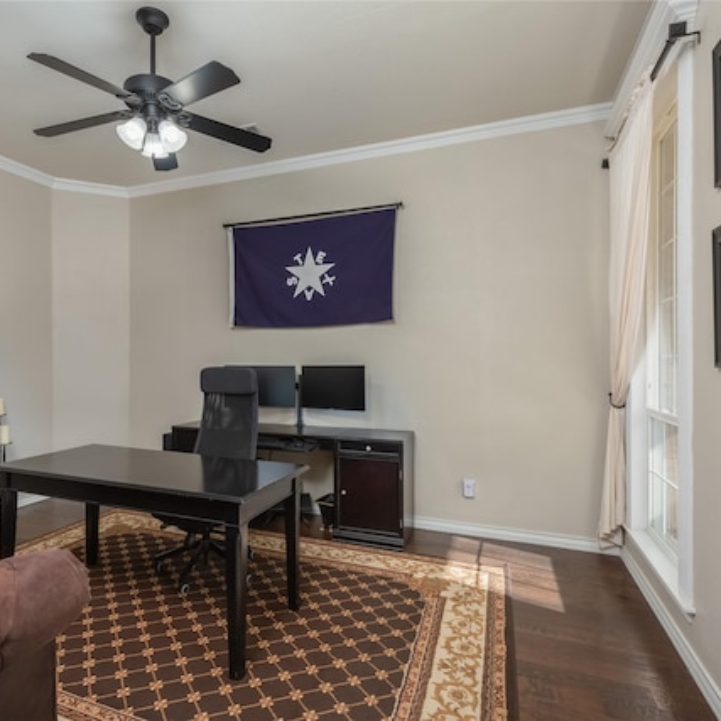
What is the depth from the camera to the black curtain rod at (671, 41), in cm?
203.1
